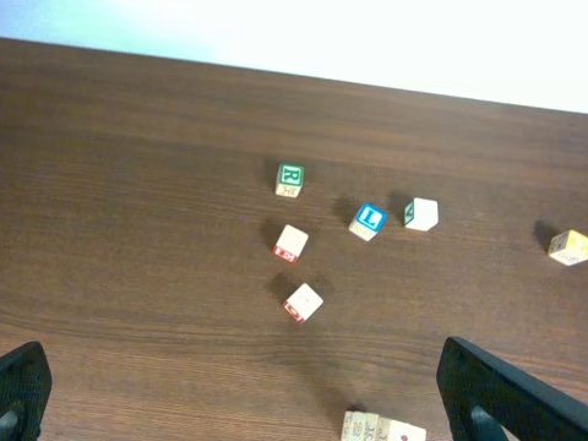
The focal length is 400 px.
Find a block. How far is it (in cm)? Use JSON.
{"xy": [571, 244], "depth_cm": 50.4}
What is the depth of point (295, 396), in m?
0.435
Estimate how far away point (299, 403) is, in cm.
43.2
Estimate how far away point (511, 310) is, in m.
0.494
